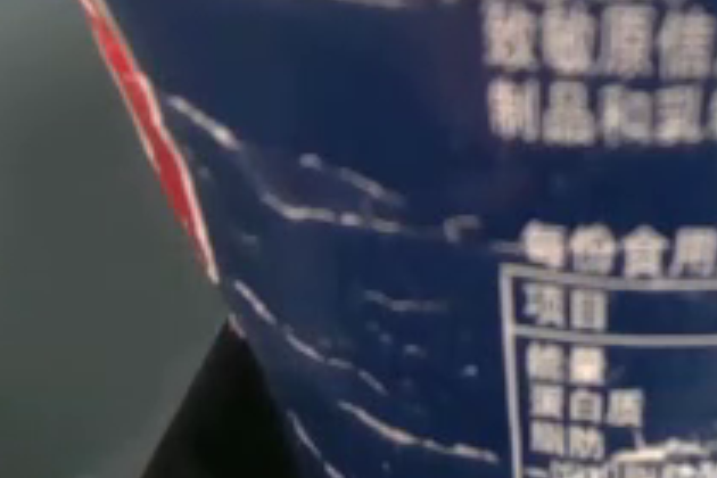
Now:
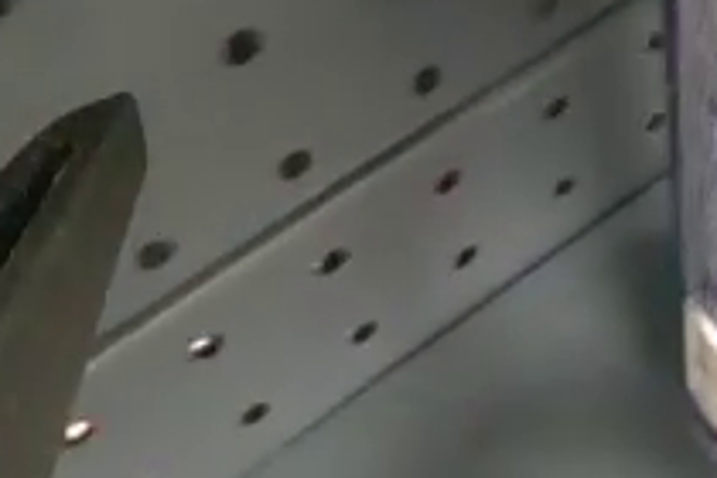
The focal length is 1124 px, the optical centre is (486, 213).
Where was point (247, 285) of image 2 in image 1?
out of view
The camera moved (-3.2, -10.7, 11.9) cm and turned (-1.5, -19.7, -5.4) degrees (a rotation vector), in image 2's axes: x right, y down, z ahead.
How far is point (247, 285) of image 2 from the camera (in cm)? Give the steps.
Same point in image 1: out of view, so can't triangulate
Estimated depth: about 18.3 cm
